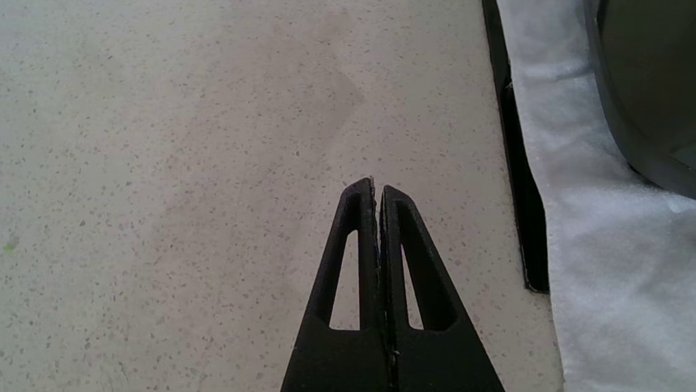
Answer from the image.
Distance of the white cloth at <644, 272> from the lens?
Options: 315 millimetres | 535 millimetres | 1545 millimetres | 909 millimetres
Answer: 315 millimetres
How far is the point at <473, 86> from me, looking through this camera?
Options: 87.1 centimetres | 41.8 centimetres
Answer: 41.8 centimetres
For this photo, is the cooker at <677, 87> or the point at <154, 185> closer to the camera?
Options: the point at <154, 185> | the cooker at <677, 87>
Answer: the cooker at <677, 87>
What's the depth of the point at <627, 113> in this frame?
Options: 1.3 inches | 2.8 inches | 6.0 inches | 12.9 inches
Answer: 12.9 inches
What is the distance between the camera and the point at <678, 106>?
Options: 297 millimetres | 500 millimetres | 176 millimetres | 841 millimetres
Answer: 297 millimetres
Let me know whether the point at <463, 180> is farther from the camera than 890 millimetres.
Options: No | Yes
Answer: No
